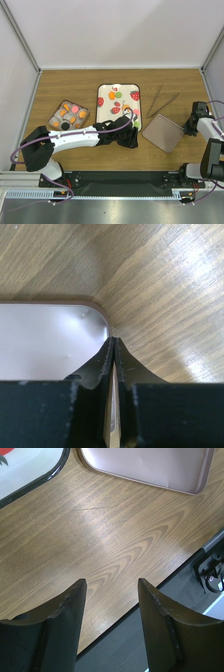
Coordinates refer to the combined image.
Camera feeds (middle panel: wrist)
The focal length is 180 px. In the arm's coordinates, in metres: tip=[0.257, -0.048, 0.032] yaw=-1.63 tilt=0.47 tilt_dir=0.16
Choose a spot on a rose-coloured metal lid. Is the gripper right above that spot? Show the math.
Rose-coloured metal lid: at (31, 336)
Going straight down, the gripper lands at: (114, 346)
Offset right in the picture ≈ -0.080 m
Offset up in the picture ≈ 0.008 m
Picture right, in the arm's axes = (cos(yaw), sin(yaw)) = (cos(-1.63), sin(-1.63)) = (-0.059, -0.998)
Picture up, in the arm's axes = (-sin(yaw), cos(yaw)) = (0.998, -0.059)
Move = offset right × picture right + offset up × picture up = -0.080 × (-0.059, -0.998) + 0.008 × (0.998, -0.059) = (0.013, 0.079) m
New position = tip + move = (0.257, -0.048) + (0.013, 0.079) = (0.270, 0.031) m
Length of the move = √(0.013² + 0.079²) = 0.080 m
Lined up (within 0.02 m)? 0.080 ≥ 0.02, so no
